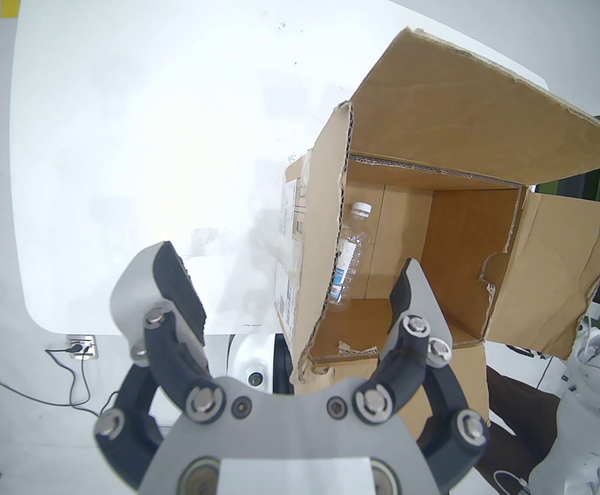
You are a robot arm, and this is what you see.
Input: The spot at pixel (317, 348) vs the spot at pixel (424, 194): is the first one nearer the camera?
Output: yes
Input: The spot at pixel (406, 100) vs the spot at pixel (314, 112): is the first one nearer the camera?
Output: yes
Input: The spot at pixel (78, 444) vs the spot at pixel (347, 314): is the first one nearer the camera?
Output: no
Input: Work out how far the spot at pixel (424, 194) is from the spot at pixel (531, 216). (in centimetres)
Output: 17.0
